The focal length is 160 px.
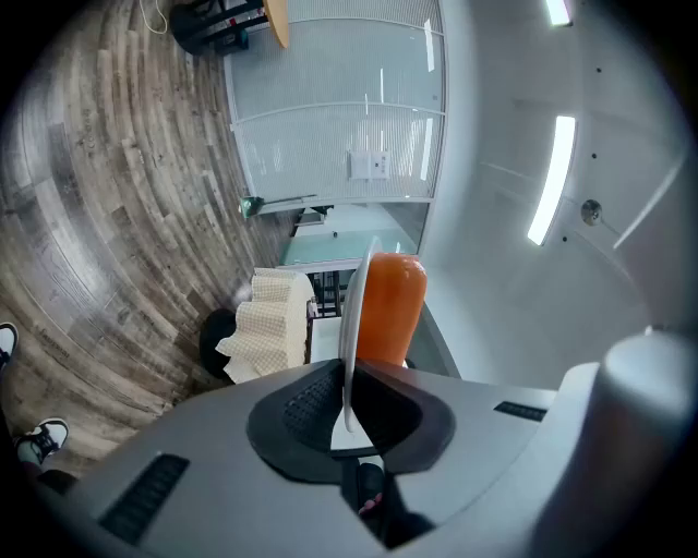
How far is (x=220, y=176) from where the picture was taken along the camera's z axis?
40.37 inches

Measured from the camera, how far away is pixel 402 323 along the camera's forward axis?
4.13 inches

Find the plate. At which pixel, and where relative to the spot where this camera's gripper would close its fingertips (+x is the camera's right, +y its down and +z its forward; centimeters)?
(351, 326), offset (-0.6, -2.5, -1.6)

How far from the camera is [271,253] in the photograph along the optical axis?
2152mm

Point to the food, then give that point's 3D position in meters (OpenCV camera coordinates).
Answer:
(389, 311), at (0.027, 0.021, 0.102)

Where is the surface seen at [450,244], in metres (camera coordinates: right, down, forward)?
(1.550, -0.512, 2.205)

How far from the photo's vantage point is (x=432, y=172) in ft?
5.131

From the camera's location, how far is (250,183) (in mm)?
1473

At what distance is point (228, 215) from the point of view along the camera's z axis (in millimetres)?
1189

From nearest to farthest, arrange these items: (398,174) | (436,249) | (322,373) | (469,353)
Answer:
1. (322,373)
2. (469,353)
3. (398,174)
4. (436,249)

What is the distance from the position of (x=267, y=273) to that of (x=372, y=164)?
1.482 m

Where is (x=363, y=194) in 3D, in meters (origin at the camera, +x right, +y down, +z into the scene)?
(0.181, -0.943, 1.715)

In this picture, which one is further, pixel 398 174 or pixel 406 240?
pixel 406 240

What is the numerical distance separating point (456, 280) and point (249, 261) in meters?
2.649

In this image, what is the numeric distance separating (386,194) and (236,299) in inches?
73.61

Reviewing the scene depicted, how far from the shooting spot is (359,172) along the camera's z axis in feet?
5.079

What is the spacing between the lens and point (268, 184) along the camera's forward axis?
1525mm

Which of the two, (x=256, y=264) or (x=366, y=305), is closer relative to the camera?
(x=366, y=305)

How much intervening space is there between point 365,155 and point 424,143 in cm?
65.5
